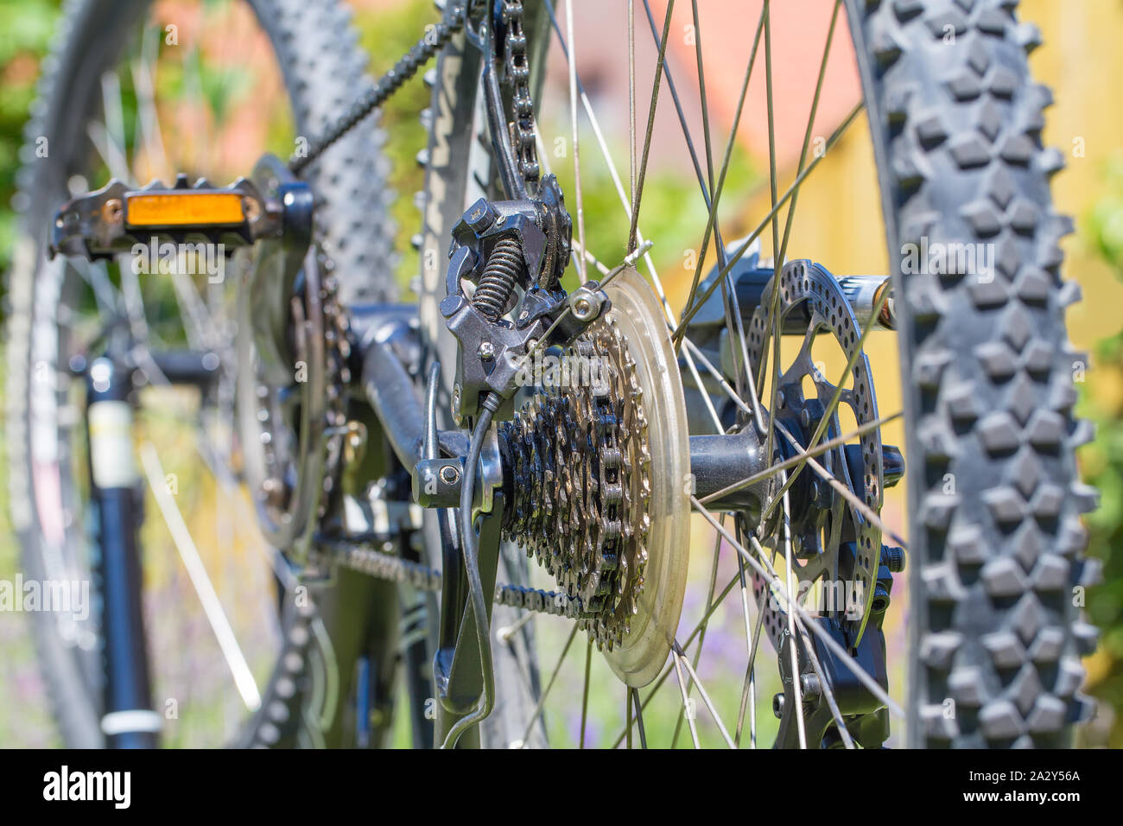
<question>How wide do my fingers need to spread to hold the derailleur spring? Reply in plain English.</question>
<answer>I'd estimate 1.3cm.</answer>
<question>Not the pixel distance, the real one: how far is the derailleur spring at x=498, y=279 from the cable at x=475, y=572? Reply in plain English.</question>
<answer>~11.5cm</answer>
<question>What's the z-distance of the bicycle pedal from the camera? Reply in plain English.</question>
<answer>89.1cm.</answer>
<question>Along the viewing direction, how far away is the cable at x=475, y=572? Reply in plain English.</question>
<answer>I'd say 71.3cm.</answer>
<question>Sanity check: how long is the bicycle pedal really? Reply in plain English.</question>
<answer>around 11.3cm</answer>
